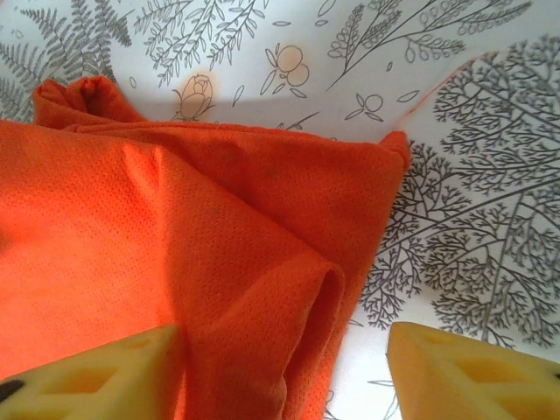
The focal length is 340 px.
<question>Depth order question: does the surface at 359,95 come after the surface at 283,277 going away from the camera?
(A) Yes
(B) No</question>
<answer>(A) Yes</answer>
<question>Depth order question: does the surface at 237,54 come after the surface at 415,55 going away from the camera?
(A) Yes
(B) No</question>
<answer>(A) Yes</answer>
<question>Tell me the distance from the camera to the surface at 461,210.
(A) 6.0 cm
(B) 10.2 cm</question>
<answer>(B) 10.2 cm</answer>
